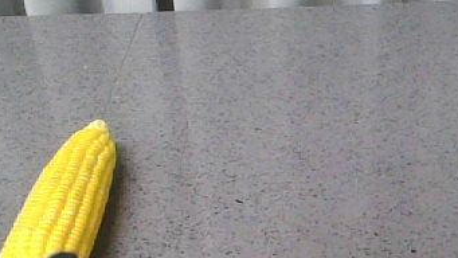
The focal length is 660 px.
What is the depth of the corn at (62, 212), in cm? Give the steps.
Physical span ≈ 4.7 cm
Endpoints: (29, 196), (97, 230)
Apparent span = √((97 - 29)² + (230 - 196)²) = 76 px
Distance = focal length × physical span / apparent span = 660 × 4.7 / 76 = 40.8 cm
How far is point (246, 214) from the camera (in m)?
0.460
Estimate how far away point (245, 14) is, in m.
0.762
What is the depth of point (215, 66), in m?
0.652
